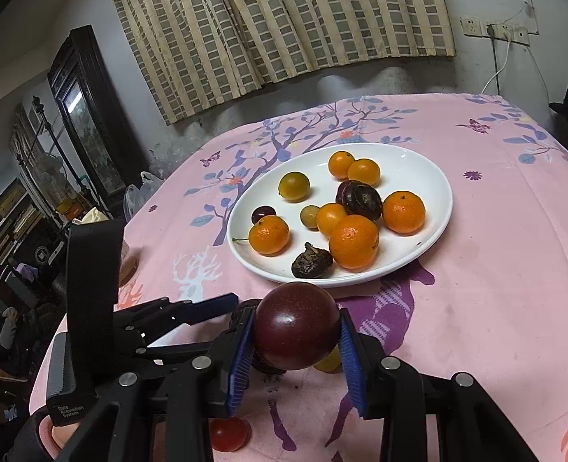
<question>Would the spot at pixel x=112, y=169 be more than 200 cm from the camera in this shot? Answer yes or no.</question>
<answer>No</answer>
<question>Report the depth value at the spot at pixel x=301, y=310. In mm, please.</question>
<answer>Approximately 98 mm.</answer>
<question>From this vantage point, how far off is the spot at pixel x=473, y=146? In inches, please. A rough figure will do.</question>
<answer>I'd estimate 12 in.</answer>
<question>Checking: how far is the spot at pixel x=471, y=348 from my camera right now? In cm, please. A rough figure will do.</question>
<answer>Roughly 13 cm from the viewpoint.</answer>
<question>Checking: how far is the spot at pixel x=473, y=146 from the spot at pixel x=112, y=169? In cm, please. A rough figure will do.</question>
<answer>Looks like 187 cm.</answer>
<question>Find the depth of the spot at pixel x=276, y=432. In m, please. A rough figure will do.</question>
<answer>The depth is 0.14 m.</answer>
